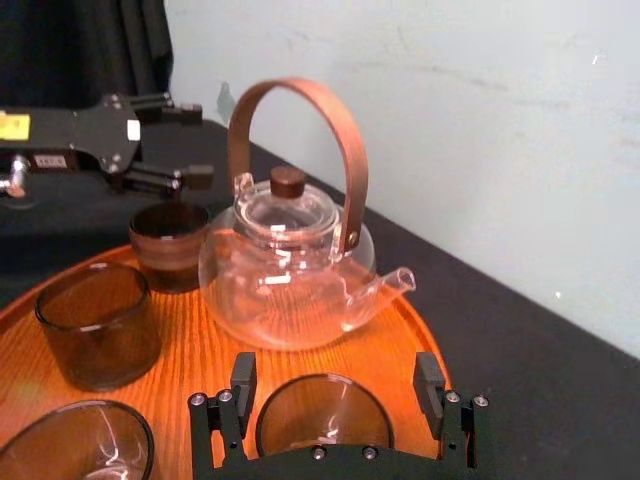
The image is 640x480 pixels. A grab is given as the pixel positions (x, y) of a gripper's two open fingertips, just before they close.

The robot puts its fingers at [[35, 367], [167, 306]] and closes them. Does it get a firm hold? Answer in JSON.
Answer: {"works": true}

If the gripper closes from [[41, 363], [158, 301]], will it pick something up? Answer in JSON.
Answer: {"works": true}

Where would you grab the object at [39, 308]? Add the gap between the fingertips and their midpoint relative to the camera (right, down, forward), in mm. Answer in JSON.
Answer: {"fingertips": [[27, 350], [167, 305]], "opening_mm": 87, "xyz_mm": [-151, 55, 270]}

